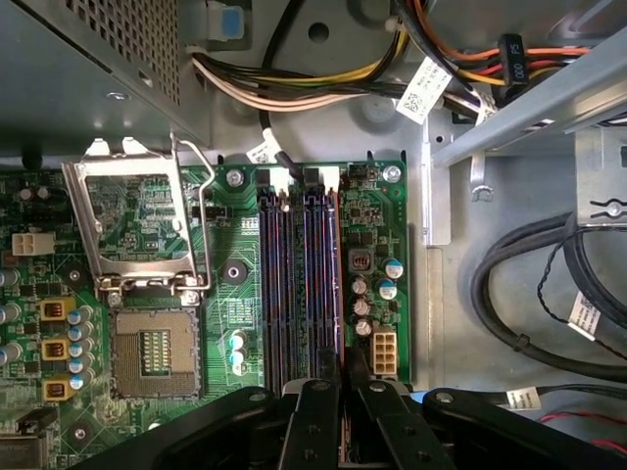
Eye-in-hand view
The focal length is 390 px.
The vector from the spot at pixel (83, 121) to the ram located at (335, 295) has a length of 0.12 meters.
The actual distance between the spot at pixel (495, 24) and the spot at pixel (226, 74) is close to 0.11 meters.
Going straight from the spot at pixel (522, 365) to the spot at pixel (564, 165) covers 0.10 meters.
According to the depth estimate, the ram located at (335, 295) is 0.17 meters from the camera.
